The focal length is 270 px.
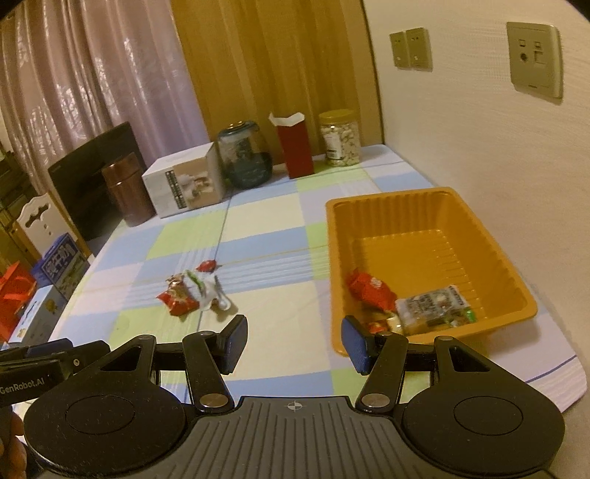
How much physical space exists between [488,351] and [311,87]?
2.351 ft

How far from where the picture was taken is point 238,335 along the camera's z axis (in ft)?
0.36

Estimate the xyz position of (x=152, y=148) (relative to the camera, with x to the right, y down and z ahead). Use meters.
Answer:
(-0.867, -0.660, 1.459)

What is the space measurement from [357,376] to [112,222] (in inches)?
41.03

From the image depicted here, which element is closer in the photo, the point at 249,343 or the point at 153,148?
the point at 249,343

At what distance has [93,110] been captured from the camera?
1.19m

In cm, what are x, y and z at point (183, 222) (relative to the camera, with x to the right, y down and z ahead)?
(-26.7, -7.9, 63.0)

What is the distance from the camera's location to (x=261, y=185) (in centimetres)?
68.5

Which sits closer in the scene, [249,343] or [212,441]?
[212,441]

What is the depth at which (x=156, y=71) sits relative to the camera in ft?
3.88

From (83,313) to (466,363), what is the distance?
60.8 centimetres

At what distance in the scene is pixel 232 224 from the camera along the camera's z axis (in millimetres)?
568

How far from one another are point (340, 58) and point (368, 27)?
0.432 feet

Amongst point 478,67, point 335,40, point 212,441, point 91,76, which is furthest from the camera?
point 91,76

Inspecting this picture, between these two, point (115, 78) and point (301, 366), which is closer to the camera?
point (301, 366)

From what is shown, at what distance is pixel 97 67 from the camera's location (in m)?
1.06

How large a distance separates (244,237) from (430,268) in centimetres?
33.3

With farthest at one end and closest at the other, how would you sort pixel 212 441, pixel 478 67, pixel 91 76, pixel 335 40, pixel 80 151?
pixel 91 76
pixel 80 151
pixel 335 40
pixel 478 67
pixel 212 441

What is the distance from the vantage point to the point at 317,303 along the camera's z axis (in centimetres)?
35.4

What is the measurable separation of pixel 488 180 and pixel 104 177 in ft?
2.80

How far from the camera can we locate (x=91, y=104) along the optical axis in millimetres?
1165

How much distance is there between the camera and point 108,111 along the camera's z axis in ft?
4.07

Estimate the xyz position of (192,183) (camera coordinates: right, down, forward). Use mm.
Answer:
(-246, -176, 630)
